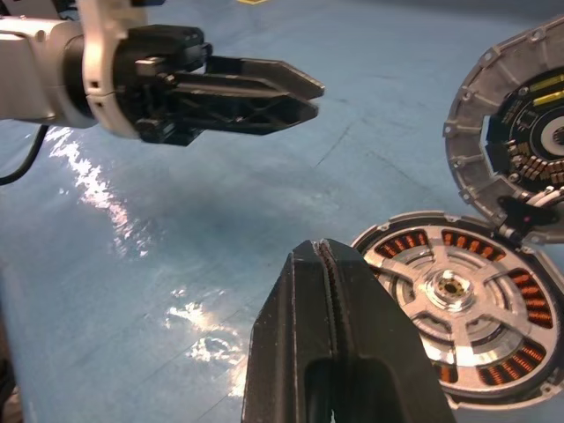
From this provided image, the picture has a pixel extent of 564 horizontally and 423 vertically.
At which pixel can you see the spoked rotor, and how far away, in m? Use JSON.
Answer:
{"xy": [449, 286], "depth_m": 0.150}

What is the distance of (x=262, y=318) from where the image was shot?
0.234 feet

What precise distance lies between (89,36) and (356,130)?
0.674 feet

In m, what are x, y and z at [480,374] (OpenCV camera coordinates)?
(0.074, 0.060, 0.128)

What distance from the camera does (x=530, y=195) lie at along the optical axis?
0.505 feet

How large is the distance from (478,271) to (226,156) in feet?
0.679

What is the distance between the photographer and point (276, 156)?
0.285 meters

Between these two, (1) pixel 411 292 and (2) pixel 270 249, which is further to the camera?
(2) pixel 270 249

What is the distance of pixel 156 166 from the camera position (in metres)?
0.298

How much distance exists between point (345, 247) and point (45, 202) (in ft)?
0.943

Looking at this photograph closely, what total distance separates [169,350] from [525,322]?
16.2 cm

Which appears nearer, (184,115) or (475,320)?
(475,320)

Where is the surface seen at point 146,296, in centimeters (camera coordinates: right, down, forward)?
(-7.8, 4.9, 20.4)

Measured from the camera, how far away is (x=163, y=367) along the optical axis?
17.2 centimetres

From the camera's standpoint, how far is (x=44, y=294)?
0.705 ft

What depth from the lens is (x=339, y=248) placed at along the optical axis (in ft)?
0.287

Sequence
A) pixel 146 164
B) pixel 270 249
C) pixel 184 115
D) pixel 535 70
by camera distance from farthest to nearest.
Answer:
pixel 146 164, pixel 270 249, pixel 184 115, pixel 535 70

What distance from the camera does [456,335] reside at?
13.6 centimetres
